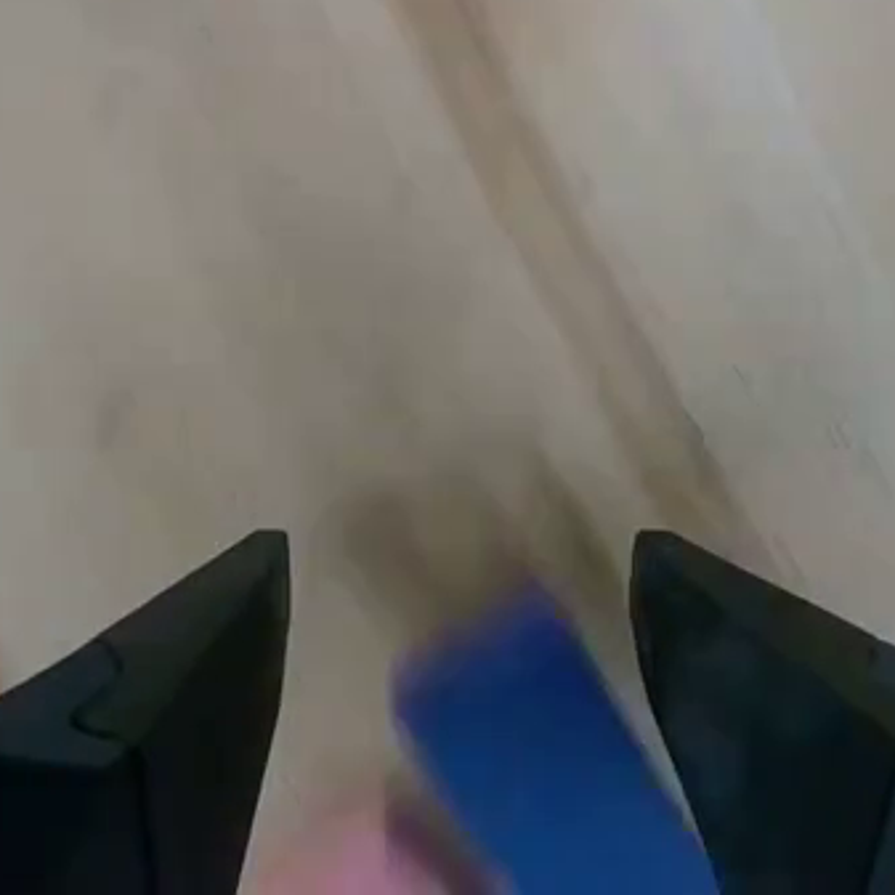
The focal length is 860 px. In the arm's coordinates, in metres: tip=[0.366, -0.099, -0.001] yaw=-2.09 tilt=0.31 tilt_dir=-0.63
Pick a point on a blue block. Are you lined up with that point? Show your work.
Blue block: at (532, 752)
Going straight down, the gripper lands at: (461, 559)
Gap right in the image ~ 0.010 m
Gap up in the image ~ -0.027 m
Image right, in the arm's axes = (cos(yaw), sin(yaw)) = (cos(-2.09), sin(-2.09)) = (-0.496, -0.868)
Image up, in the arm's axes = (-sin(yaw), cos(yaw)) = (0.868, -0.496)
Move = gap right * image right + gap up * image up = 0.010 * (-0.496, -0.868) + (-0.027) * (0.868, -0.496) = (-0.028, 0.005) m
Goal = tip + move = (0.366, -0.099) + (-0.028, 0.005) = (0.338, -0.094) m
Distance to move = sqrt((-0.028)**2 + 0.005**2) = 0.028 m
Lined up (within 0.02 m)? 0.028 >= 0.02, so no
